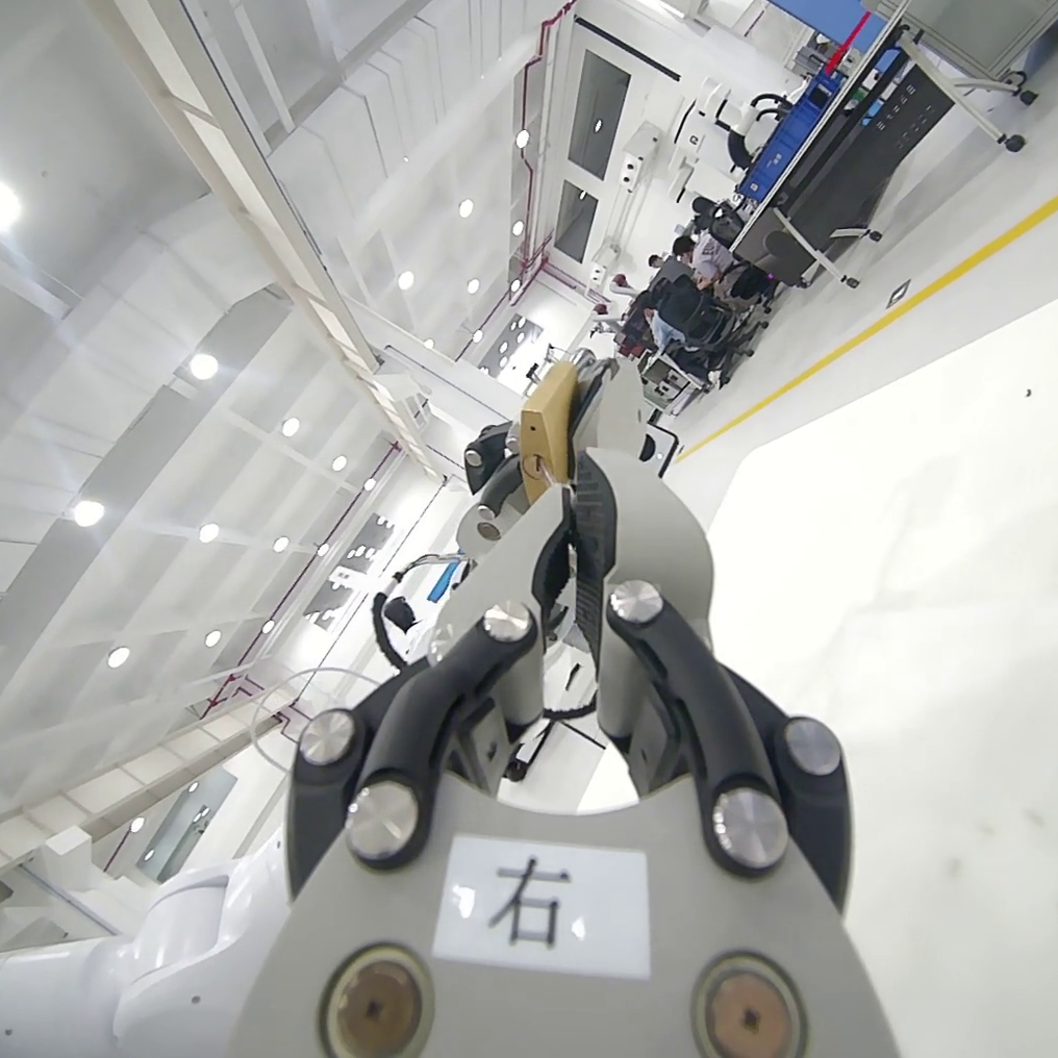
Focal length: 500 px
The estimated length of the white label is 0.02 m.
